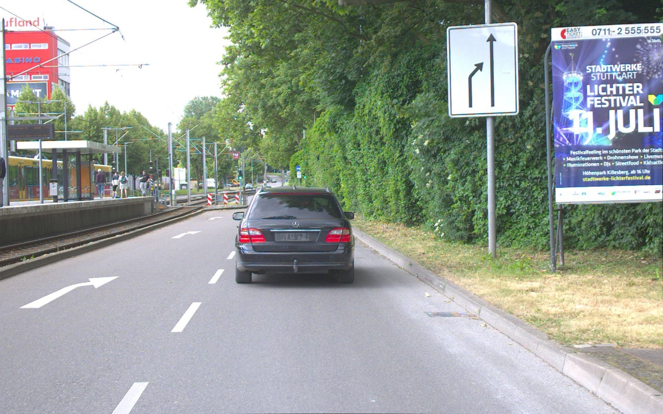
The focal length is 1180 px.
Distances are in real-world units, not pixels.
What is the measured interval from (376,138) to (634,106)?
1857cm

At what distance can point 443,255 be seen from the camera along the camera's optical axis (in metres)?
22.2

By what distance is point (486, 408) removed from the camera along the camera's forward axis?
26.3 ft

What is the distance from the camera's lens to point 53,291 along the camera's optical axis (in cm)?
1669

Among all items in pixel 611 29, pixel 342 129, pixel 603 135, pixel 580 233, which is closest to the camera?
pixel 603 135

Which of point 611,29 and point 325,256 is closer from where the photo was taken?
point 325,256

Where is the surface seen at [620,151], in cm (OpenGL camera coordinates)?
(436, 77, -1774)

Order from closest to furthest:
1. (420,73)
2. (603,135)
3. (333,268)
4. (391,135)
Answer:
(333,268), (603,135), (420,73), (391,135)

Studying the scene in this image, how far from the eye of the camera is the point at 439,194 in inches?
1050

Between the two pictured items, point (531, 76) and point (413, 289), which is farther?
point (531, 76)

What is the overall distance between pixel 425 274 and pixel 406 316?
5755 mm

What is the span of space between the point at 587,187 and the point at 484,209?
587 centimetres

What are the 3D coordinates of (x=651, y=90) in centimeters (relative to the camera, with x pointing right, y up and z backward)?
(480, 166, -1762)

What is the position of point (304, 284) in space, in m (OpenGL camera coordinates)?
(-0.38, -1.23, -18.01)

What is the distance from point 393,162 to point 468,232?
10810 millimetres

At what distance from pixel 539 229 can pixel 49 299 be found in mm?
10930

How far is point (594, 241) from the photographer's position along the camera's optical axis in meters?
21.4

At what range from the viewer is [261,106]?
7553 centimetres

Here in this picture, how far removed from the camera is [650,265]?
1893 centimetres

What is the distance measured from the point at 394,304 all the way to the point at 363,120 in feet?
86.4

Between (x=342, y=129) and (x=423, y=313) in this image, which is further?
(x=342, y=129)

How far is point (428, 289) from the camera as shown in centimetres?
1709

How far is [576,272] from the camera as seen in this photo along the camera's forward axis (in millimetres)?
18294
